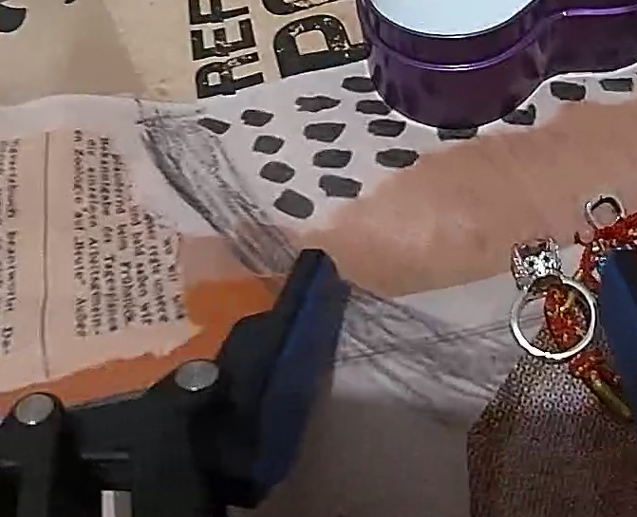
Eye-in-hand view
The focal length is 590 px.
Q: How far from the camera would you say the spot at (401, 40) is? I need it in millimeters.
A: 145 millimeters
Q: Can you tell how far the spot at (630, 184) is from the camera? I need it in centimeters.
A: 14.5 centimeters
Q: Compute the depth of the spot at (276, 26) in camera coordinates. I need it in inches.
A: 7.8 inches
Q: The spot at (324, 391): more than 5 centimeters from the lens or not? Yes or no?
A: yes
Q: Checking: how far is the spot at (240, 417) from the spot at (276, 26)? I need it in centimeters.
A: 15.4 centimeters
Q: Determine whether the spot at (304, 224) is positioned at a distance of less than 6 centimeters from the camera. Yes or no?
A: no
